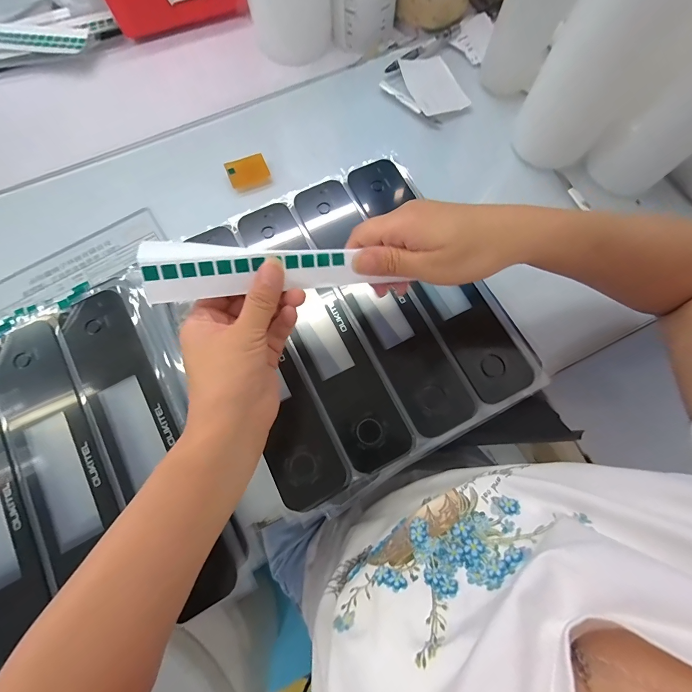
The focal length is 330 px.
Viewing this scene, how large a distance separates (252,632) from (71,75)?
996 millimetres

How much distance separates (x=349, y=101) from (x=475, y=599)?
59.2 cm

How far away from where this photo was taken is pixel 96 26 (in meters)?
0.471

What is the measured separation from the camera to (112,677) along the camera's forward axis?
183 millimetres

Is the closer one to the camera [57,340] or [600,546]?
[600,546]

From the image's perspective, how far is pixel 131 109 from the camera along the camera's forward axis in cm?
51.0

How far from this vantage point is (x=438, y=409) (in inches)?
12.93

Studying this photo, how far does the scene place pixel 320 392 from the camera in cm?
33.6

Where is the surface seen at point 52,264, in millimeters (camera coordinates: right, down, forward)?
(-348, -96, 394)

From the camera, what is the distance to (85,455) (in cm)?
30.6

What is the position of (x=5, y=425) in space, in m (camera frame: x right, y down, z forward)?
(-0.318, 0.074, 0.310)

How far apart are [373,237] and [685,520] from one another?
241 mm

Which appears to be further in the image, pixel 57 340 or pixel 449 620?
pixel 57 340

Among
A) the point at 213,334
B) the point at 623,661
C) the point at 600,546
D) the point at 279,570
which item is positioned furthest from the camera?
the point at 279,570

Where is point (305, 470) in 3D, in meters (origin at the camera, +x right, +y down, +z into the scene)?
(-0.038, 0.117, 0.313)

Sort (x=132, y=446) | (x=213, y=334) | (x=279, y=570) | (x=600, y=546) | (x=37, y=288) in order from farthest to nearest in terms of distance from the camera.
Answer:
(x=279, y=570)
(x=37, y=288)
(x=132, y=446)
(x=213, y=334)
(x=600, y=546)

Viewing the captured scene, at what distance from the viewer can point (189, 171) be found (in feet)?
1.510

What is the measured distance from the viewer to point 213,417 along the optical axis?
20.4 centimetres

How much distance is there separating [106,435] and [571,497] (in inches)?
15.05

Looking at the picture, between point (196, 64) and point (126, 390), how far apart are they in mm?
500

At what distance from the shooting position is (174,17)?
47.9 centimetres

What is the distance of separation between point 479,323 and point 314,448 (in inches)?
8.54

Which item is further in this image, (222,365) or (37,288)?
(37,288)
